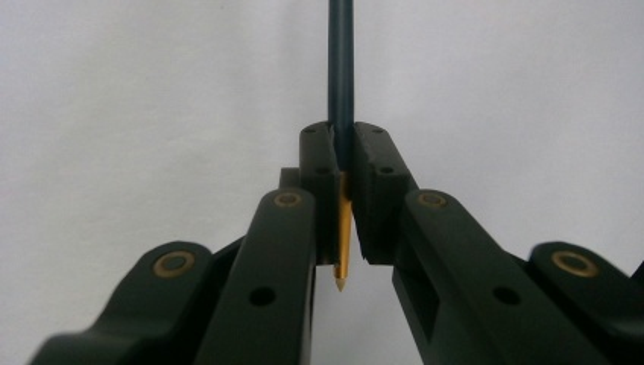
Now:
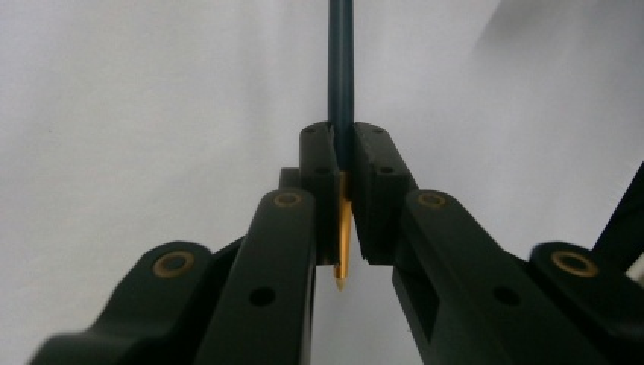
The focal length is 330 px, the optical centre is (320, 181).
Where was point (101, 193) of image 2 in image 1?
[252, 71]
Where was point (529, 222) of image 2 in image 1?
[620, 183]
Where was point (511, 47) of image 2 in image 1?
[628, 18]
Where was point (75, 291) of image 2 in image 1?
[212, 153]
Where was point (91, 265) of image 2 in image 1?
[231, 133]
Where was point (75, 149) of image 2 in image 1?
[238, 27]
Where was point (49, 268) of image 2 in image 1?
[195, 127]
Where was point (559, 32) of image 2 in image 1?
out of view
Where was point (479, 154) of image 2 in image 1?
[583, 109]
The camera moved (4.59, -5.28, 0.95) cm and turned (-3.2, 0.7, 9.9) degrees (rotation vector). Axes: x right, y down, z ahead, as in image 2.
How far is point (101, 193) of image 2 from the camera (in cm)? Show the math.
In image 1: (252, 71)
Lens distortion: small
Without the rotation = (252, 71) rotated by (3.2, -0.7, -9.9) degrees = (226, 64)
Shift in y = 64 − 193 = -129 px
Pixels from centre = 64 − 181 = -117 px
Depth = (focal length × move down − pixels from centre × move ahead) / shift = (330 × (-5.28) − (-117) × 0.95) / (-129) = (-1742.4 − (-111.15)) / (-129) = -1631.25 / (-129) = 12.6 cm
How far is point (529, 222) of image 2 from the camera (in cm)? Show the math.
In image 1: (620, 183)
Lens distortion: small
Without the rotation = (620, 183) rotated by (3.2, -0.7, -9.9) degrees = (609, 114)
Shift in y = 114 − 222 = -108 px
Pixels from centre = 114 − 181 = -67 px
Depth = (focal length × move down − pixels from centre × move ahead) / shift = (330 × (-5.28) − (-67) × 0.95) / (-108) = (-1742.4 − (-63.65)) / (-108) = -1678.75 / (-108) = 15.5 cm
